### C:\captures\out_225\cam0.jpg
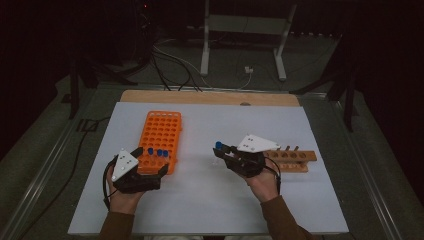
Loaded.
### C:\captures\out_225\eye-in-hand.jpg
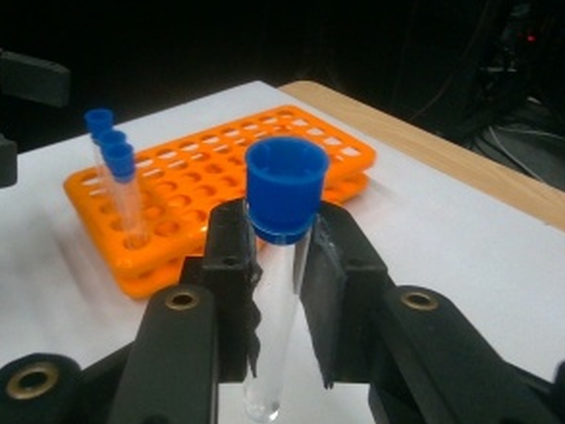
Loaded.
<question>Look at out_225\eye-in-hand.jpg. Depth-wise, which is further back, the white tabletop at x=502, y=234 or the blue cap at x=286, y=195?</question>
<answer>white tabletop</answer>
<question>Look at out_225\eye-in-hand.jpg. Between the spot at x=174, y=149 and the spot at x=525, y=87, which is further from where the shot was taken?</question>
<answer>spot at x=525, y=87</answer>
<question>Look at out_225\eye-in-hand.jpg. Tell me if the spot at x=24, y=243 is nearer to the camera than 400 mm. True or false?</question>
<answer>True.</answer>
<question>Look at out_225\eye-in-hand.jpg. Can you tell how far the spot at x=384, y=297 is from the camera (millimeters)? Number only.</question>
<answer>71</answer>
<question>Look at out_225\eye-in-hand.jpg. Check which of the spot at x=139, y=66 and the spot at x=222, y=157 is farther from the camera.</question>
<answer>spot at x=139, y=66</answer>
